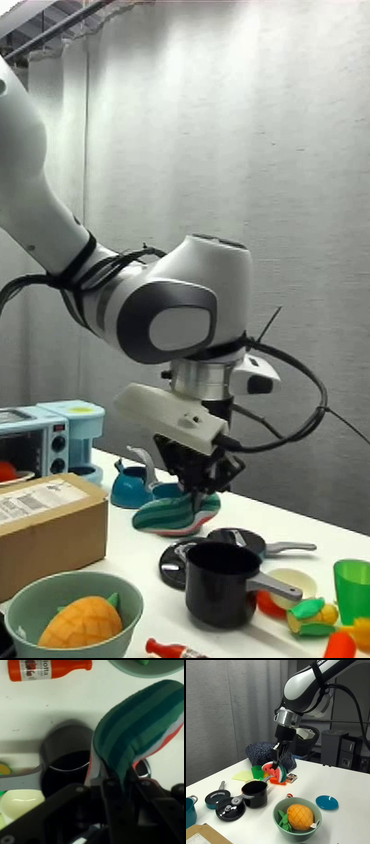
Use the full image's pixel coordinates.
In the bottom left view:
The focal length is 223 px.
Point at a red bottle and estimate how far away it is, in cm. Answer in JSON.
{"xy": [63, 665], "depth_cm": 28.6}
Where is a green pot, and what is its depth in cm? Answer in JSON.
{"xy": [155, 668], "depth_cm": 26.4}
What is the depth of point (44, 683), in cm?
31.9
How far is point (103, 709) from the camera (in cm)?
35.9
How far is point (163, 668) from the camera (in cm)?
26.3
